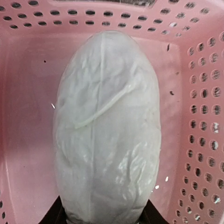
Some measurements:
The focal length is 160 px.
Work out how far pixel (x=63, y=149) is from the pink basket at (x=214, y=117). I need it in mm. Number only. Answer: 122
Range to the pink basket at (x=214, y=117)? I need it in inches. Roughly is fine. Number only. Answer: 5
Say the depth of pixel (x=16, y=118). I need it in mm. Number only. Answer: 139
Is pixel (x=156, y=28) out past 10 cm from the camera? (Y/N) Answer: Y
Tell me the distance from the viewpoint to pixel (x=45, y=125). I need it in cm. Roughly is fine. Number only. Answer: 14
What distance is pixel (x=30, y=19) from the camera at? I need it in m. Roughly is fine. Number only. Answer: 0.11
